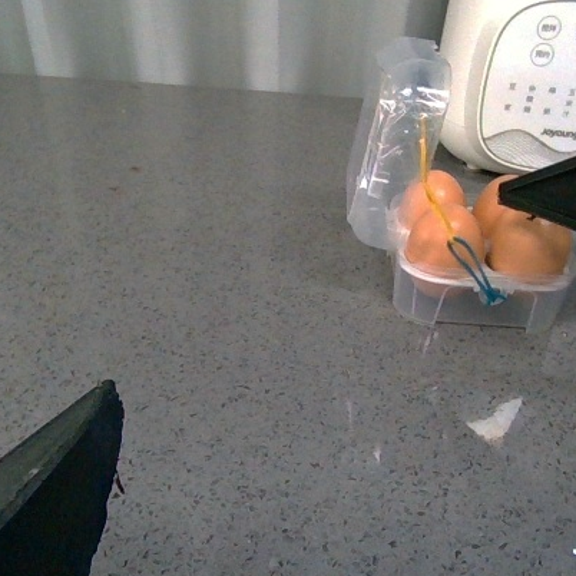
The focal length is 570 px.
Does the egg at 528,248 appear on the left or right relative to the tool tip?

right

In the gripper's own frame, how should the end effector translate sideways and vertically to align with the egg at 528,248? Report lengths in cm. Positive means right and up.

11.2, -6.8

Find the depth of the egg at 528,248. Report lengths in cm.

30.6

